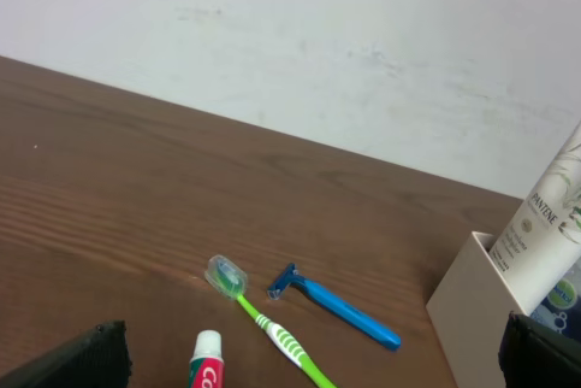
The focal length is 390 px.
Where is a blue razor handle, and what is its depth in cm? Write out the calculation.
Pixel: (321, 295)
Edges: (298, 281), (398, 345)
Size in the image = √((398 − 298)² + (345 − 281)²) = 119 px
Real size ≈ 9.6 cm
Depth = focal length × real size / size in the image = 390 × 9.6 / 119 = 31.5 cm
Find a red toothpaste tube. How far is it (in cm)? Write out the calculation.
Pixel: (206, 363)
Edges: (190, 372), (222, 374)
Size in the image = √((222 − 190)² + (374 − 372)²) = 32 px
Real size ≈ 1.9 cm
Depth = focal length × real size / size in the image = 390 × 1.9 / 32 = 23.2 cm
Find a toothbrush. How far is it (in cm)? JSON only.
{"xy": [225, 276], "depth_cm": 31.5}
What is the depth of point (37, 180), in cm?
37.2
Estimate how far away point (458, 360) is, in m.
0.309
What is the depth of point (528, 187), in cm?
64.5
